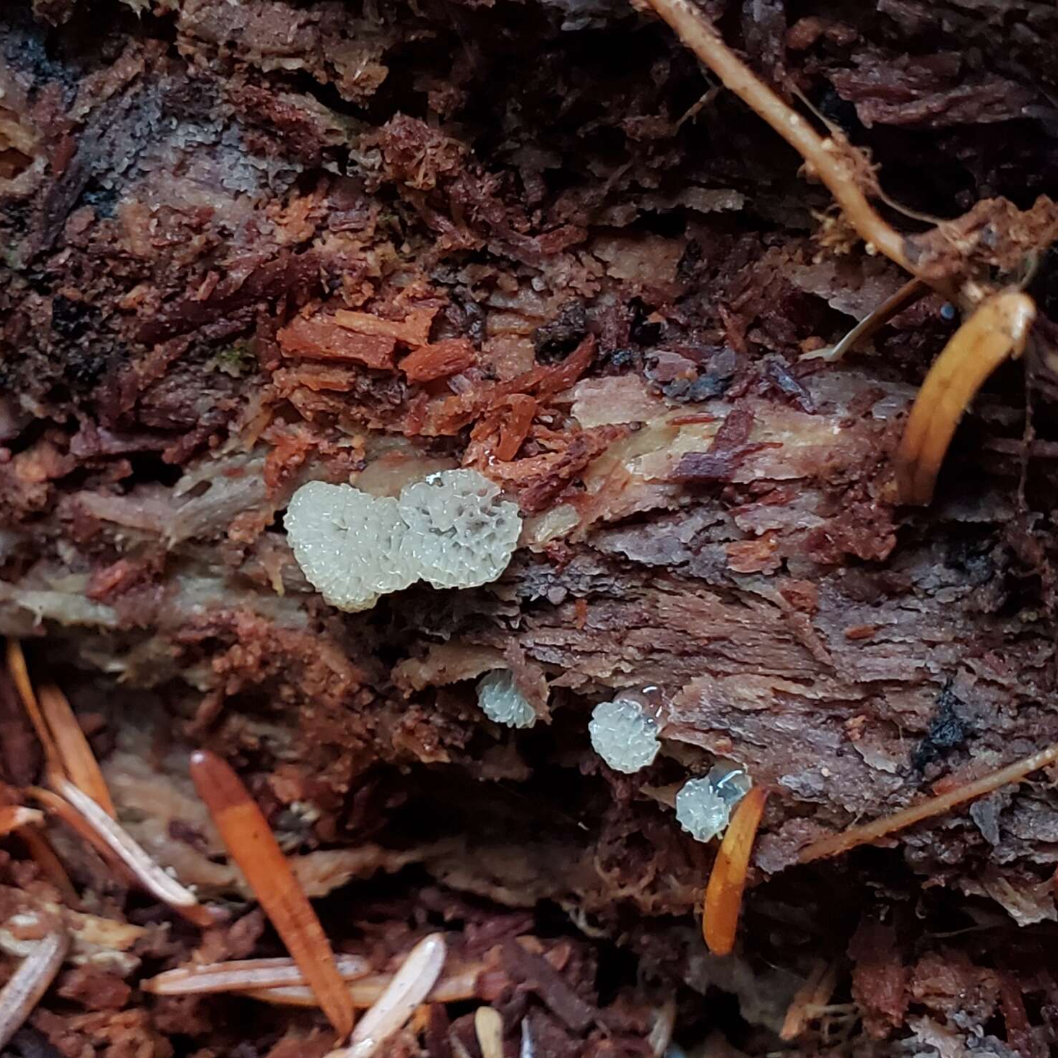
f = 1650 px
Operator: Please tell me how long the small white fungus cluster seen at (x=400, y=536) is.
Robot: 1.1 cm.
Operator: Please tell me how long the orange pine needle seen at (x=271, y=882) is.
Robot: 1.7 cm.
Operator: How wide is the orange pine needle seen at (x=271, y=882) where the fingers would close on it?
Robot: 0.2 cm.
